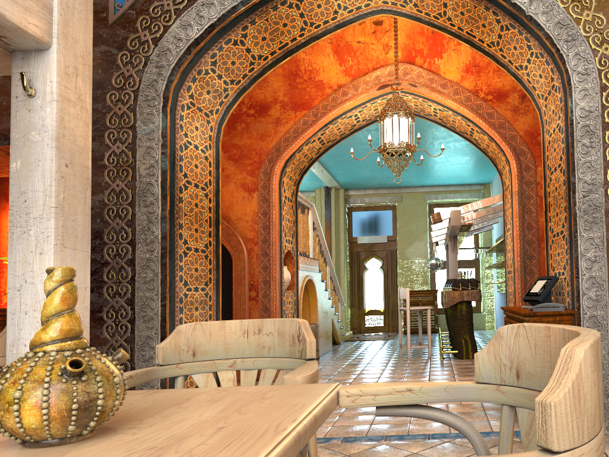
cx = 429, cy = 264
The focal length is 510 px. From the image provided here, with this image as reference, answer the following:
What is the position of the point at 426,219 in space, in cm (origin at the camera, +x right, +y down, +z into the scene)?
(-2, -139, 1551)

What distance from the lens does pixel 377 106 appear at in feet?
27.0

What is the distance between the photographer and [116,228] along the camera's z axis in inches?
176

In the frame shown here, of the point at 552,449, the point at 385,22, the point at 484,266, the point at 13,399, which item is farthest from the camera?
the point at 484,266

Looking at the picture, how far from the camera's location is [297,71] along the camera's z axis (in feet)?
25.1

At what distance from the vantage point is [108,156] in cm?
453

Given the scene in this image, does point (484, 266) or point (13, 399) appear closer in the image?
point (13, 399)

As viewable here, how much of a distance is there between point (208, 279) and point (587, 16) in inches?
174

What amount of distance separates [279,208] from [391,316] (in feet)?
26.9

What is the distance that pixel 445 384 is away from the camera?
140 cm

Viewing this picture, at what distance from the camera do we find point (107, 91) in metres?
4.56

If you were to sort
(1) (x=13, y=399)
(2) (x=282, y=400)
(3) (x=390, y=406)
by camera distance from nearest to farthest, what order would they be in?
1. (1) (x=13, y=399)
2. (2) (x=282, y=400)
3. (3) (x=390, y=406)

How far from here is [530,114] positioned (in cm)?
772

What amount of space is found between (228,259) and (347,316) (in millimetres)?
7136

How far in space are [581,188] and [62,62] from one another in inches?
144

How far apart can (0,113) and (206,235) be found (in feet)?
6.59

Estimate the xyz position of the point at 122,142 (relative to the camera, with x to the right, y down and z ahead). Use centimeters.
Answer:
(-274, -109, 453)

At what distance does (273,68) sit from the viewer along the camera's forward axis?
5.69 m

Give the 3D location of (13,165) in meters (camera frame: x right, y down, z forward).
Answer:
(-1.93, -0.46, 2.36)

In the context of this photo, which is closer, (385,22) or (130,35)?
(130,35)

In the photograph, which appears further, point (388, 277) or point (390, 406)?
point (388, 277)

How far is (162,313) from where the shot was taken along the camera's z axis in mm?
4446

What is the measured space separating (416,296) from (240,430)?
1380cm
